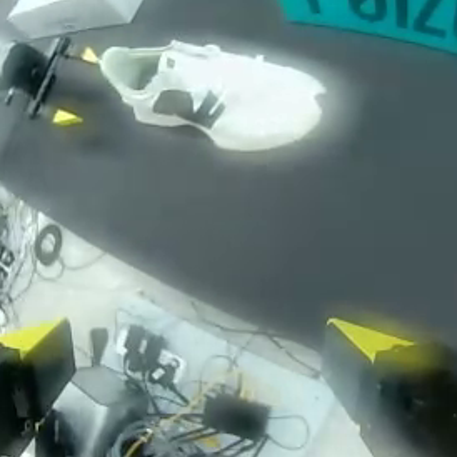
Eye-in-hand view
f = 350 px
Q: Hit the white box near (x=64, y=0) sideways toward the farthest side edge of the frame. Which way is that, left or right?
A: Right
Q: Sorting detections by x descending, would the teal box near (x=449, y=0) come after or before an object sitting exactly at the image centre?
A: Before
